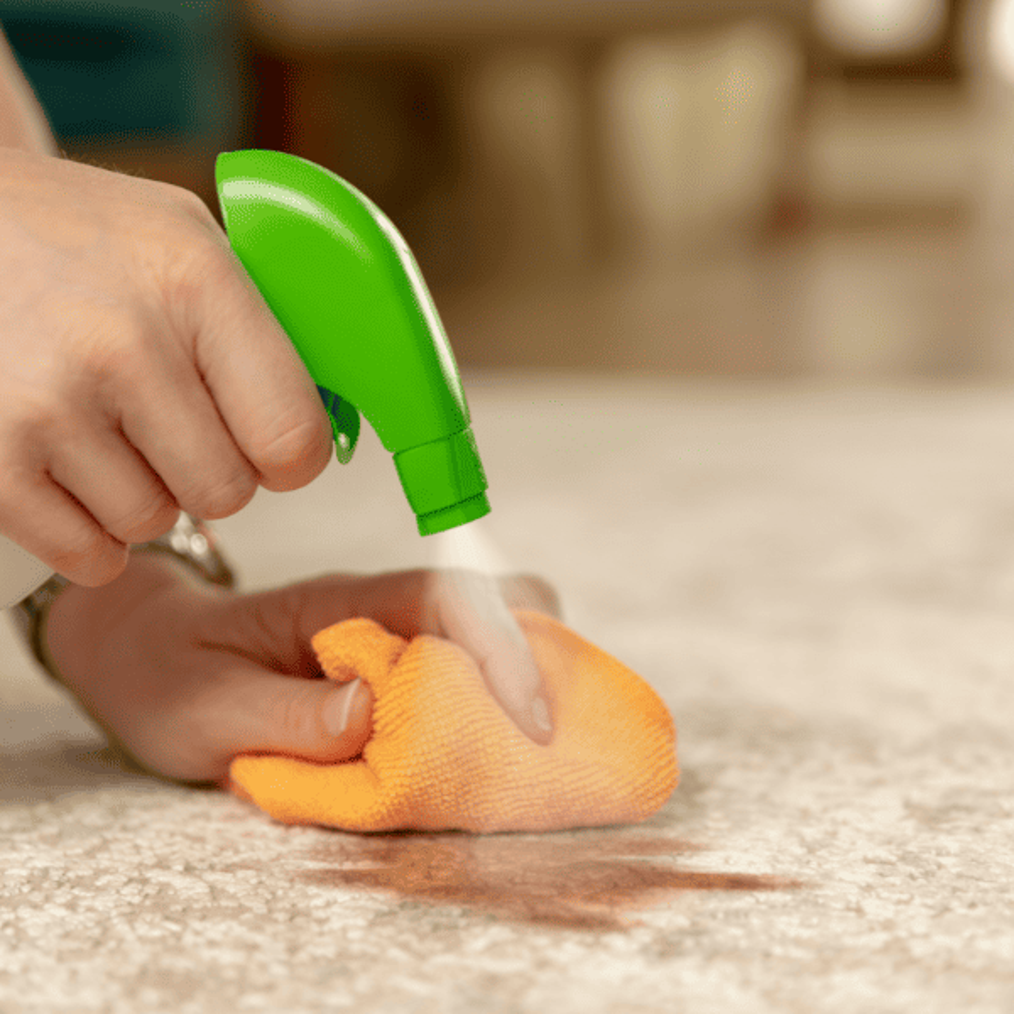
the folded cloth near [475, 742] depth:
510 millimeters
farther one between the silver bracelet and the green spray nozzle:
the silver bracelet
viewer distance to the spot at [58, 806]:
541 millimeters
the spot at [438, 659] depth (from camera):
519 millimeters
